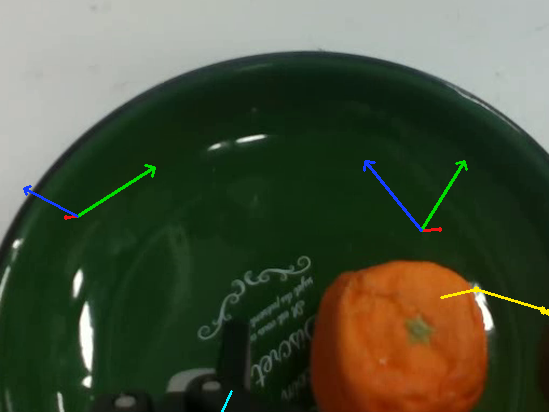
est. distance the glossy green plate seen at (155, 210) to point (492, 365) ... 142mm
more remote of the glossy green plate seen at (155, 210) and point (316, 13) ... point (316, 13)
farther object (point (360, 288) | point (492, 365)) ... point (492, 365)
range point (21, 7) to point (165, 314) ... 172mm
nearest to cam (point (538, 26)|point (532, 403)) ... point (532, 403)
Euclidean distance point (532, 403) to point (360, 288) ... 82mm
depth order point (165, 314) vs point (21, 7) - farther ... point (21, 7)
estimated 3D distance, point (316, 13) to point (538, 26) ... 101mm
